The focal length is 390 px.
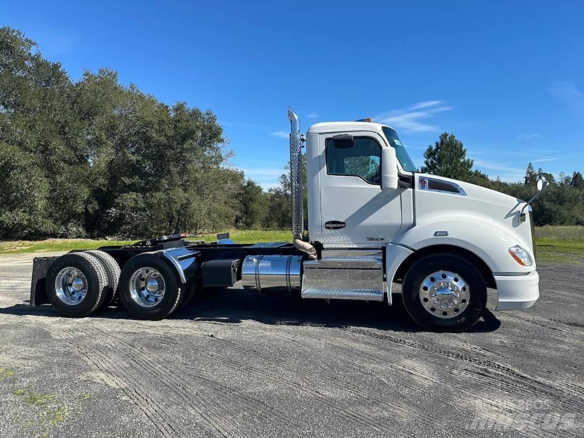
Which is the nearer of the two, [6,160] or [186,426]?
[186,426]

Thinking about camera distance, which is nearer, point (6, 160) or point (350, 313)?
point (350, 313)

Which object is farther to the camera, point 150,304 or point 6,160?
point 6,160

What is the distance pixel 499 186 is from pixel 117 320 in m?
65.0

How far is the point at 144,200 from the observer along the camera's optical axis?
2777 cm

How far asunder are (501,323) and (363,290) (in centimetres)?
210

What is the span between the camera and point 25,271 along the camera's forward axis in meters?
11.9

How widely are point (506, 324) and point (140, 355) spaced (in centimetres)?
495

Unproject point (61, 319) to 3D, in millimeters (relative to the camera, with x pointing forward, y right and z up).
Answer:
(6184, -3670, -1605)

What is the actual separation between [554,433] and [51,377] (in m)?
4.50

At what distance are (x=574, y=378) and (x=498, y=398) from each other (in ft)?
3.25

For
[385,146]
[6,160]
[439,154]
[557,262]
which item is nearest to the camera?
[385,146]

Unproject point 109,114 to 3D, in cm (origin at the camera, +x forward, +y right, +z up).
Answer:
(2934, -1379, 788)

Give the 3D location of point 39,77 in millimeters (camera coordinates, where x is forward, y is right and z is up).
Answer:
(27016, -17624, 9835)

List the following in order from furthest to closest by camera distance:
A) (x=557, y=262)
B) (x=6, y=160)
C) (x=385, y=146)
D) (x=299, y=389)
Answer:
(x=6, y=160), (x=557, y=262), (x=385, y=146), (x=299, y=389)

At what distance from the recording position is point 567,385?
362cm

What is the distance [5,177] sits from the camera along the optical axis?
21.3 metres

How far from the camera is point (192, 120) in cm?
2786

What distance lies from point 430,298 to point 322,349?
5.41 feet

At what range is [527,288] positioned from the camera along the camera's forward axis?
4.95 meters

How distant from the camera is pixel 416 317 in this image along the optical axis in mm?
5223

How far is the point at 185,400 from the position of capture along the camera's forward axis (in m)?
3.42

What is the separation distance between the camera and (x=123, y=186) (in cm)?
2895
